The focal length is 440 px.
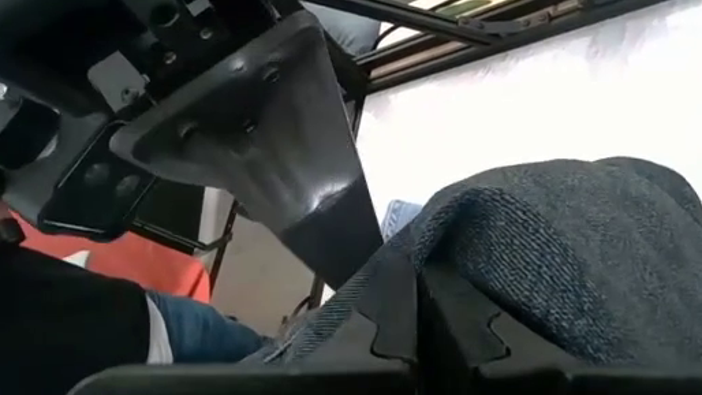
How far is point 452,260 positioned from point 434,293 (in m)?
0.02

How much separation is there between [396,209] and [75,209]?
458 mm

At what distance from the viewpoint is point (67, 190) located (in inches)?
5.52

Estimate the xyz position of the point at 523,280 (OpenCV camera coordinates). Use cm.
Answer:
(3.4, 1.6, 8.5)

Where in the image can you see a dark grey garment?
[574, 252]

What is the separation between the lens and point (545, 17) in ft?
1.77

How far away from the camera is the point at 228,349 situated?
1.00 meters

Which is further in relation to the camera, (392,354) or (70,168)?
(70,168)

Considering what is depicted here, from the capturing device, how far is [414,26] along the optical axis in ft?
1.88

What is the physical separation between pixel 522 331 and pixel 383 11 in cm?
56.5

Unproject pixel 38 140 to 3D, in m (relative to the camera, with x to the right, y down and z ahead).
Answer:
(-0.098, -0.018, 0.144)

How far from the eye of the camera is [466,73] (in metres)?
0.61

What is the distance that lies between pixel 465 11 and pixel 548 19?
12.7cm

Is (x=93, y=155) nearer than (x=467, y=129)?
Yes

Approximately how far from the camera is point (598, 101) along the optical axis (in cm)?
46.3

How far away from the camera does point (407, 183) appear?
0.59 metres

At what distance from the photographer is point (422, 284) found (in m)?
0.09
